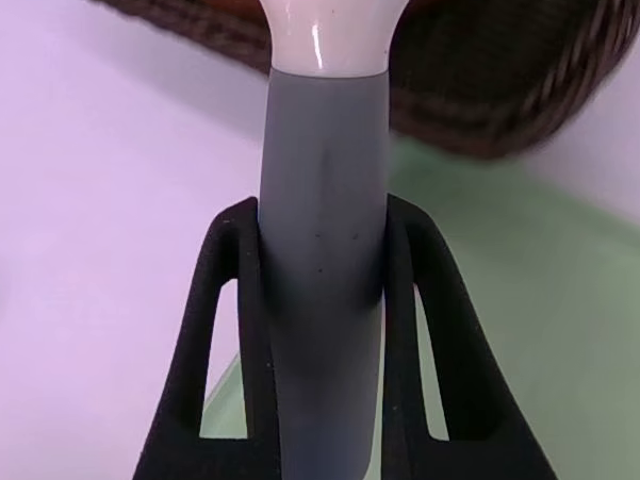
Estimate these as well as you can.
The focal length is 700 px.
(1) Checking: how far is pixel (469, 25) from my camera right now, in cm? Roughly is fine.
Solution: Somewhere near 34 cm.
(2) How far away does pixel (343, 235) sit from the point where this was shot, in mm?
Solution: It's about 126 mm away.
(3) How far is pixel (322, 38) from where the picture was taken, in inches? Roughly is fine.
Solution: 5 in or so.
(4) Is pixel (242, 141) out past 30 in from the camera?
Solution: No
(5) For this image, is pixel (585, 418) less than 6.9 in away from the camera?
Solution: No
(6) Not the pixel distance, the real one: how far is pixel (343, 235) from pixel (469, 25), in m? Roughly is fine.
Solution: ~0.25 m
